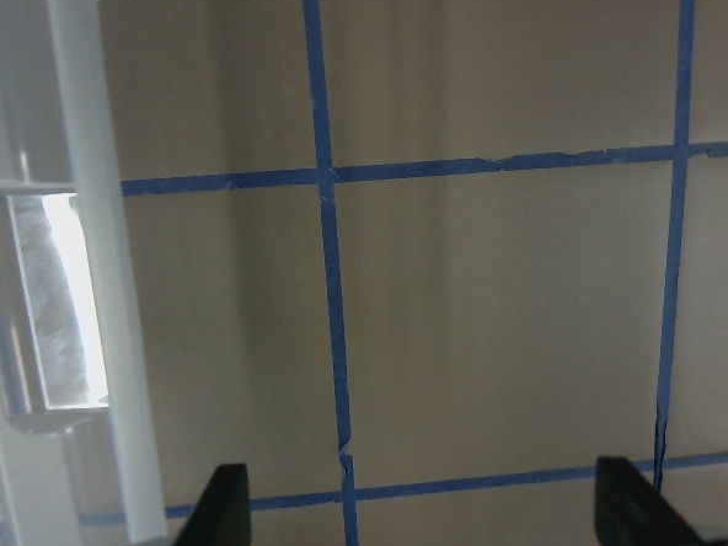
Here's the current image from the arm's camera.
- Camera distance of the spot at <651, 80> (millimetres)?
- 359 mm from the camera.
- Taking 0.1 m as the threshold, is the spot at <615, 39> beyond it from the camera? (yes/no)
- Yes
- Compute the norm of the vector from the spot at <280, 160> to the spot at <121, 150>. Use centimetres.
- Somewhere around 9.9 cm.
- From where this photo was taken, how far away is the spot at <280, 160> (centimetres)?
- The depth is 36.3 cm.
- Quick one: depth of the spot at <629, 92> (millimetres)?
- Maybe 360 mm.
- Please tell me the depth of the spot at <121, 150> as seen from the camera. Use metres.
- Its depth is about 0.358 m.
